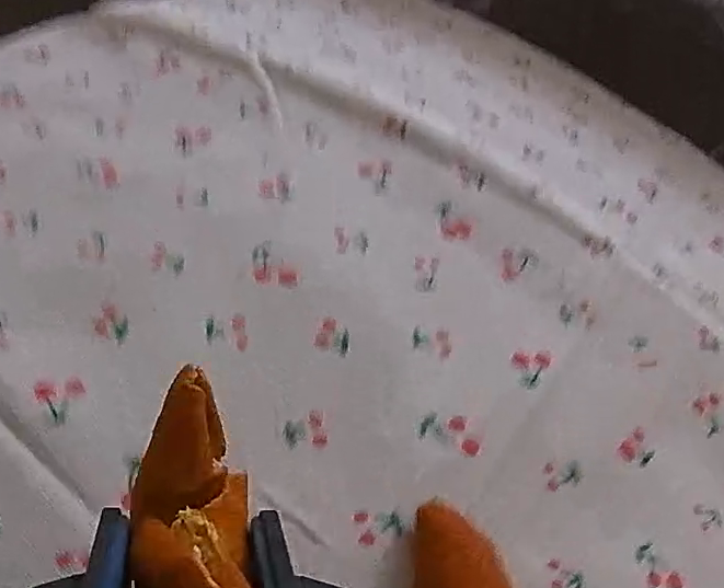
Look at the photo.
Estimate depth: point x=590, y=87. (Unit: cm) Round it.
39 cm
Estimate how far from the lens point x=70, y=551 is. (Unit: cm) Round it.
14 cm
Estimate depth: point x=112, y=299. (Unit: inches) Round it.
8 in
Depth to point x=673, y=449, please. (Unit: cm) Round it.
20 cm
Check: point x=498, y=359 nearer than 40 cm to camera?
yes
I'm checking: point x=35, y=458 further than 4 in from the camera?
yes
